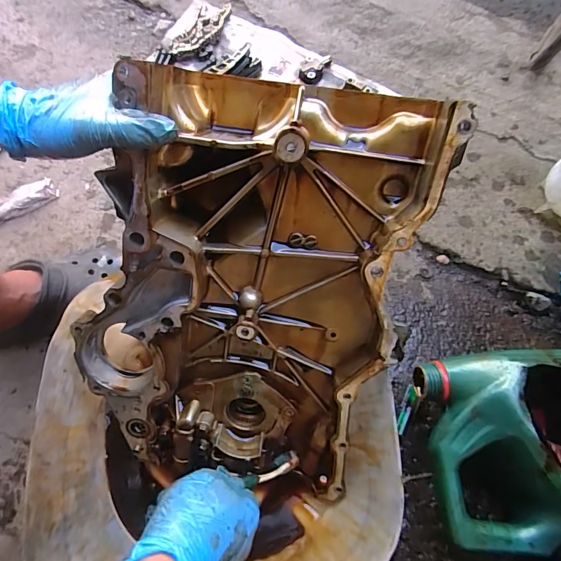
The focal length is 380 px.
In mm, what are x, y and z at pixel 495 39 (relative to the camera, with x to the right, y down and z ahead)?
(382, -433, 692)

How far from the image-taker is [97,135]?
0.848ft

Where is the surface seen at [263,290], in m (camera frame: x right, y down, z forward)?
(-0.017, 0.008, 0.359)

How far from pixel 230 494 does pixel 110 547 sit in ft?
0.615

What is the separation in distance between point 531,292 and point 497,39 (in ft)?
1.539

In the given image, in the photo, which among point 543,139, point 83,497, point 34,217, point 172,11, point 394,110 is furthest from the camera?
point 172,11

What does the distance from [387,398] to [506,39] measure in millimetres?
712

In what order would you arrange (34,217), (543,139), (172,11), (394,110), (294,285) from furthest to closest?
(172,11) > (543,139) > (34,217) > (294,285) > (394,110)

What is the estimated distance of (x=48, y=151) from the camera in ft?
0.886

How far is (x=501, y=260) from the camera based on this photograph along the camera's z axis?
22.76 inches

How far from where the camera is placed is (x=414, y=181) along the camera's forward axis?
0.300 metres

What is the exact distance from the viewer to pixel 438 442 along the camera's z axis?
421mm

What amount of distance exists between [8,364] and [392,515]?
48.2 cm

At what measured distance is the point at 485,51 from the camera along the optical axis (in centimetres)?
68.5

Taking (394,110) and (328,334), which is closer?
(394,110)

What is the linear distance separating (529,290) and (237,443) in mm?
452

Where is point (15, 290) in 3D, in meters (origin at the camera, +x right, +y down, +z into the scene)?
(-0.314, 0.011, 0.431)

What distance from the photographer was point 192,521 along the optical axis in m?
0.285

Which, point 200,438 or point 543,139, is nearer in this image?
point 200,438

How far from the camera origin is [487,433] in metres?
0.408

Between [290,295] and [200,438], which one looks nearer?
[290,295]

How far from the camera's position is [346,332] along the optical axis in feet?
1.206

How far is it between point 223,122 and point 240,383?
257 mm
